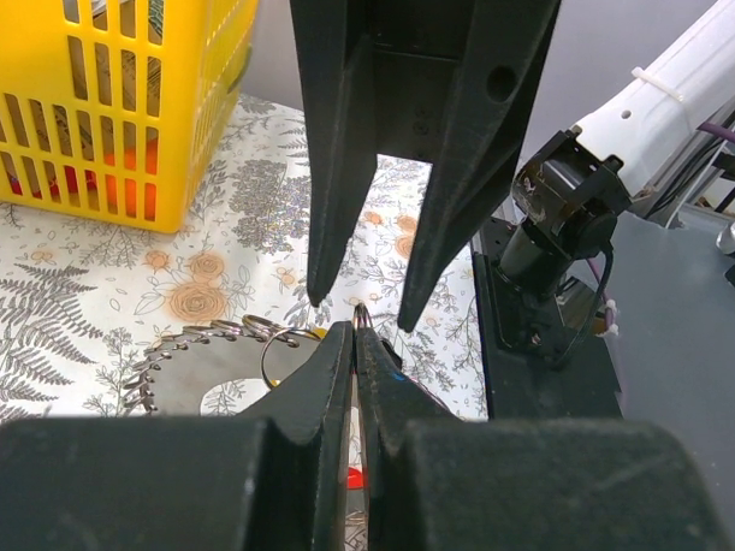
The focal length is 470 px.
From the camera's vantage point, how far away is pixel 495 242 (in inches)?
20.43

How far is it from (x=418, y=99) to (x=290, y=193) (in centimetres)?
33.9

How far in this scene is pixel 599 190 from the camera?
0.369 meters

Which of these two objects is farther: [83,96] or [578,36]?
[578,36]

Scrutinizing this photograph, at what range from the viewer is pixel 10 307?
1.021ft

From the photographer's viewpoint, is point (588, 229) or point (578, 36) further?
point (578, 36)

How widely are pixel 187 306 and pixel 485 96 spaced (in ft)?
0.946

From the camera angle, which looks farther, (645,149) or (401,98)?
(645,149)

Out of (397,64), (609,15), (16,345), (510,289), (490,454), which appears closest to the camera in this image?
(490,454)

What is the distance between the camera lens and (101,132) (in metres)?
0.316

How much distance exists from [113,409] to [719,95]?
0.477 meters

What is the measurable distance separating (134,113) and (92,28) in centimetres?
5.3

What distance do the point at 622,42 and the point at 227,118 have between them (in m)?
0.501

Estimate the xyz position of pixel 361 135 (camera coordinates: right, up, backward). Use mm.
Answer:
(-2, 48, -161)

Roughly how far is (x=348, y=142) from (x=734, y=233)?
718 millimetres

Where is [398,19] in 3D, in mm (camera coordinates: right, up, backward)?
(10, 80, -147)

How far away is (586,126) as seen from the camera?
38.4cm

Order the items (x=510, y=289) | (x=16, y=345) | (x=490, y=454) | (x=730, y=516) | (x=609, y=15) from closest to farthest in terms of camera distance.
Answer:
(x=490, y=454)
(x=16, y=345)
(x=730, y=516)
(x=510, y=289)
(x=609, y=15)

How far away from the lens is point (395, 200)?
53.8 centimetres

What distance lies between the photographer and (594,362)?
1.418 feet

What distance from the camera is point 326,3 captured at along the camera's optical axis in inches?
5.20

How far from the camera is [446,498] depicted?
1.19 inches

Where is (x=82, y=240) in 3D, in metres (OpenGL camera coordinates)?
(-0.228, 0.028, -0.371)
